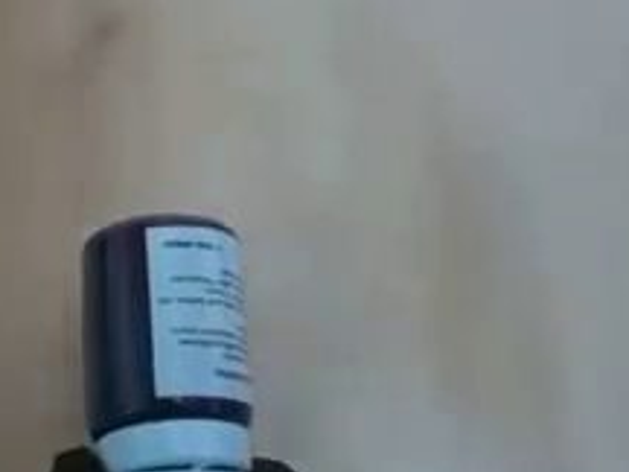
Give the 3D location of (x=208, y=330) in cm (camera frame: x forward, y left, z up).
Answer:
(9.9, 1.1, -1.0)

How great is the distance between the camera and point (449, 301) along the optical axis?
130mm

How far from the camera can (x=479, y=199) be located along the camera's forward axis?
13.5cm

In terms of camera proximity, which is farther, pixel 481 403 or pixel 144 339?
pixel 481 403

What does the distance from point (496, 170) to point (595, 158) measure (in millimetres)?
13

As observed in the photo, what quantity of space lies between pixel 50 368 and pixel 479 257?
5.8cm

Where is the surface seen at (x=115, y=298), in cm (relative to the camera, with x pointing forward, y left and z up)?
(10.0, 2.1, -0.7)

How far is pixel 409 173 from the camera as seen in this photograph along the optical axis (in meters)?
0.136

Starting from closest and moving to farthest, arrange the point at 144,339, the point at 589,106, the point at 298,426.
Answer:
the point at 144,339 < the point at 298,426 < the point at 589,106

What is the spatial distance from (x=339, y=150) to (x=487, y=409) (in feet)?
0.131

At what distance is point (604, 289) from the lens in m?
0.132

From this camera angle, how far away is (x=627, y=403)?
0.127 meters

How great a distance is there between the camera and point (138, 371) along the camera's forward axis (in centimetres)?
9.6

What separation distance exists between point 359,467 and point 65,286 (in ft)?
0.148

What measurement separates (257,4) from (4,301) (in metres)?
0.057

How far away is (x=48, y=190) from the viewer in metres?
0.130

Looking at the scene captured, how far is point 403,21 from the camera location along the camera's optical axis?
0.474ft

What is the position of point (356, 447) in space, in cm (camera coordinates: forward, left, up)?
(12.1, -0.5, -2.7)

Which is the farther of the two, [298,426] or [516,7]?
[516,7]

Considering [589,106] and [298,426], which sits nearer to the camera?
[298,426]

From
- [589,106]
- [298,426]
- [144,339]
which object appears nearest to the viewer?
[144,339]

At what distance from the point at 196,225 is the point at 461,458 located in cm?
4.6

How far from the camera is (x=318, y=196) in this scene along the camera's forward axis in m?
0.133
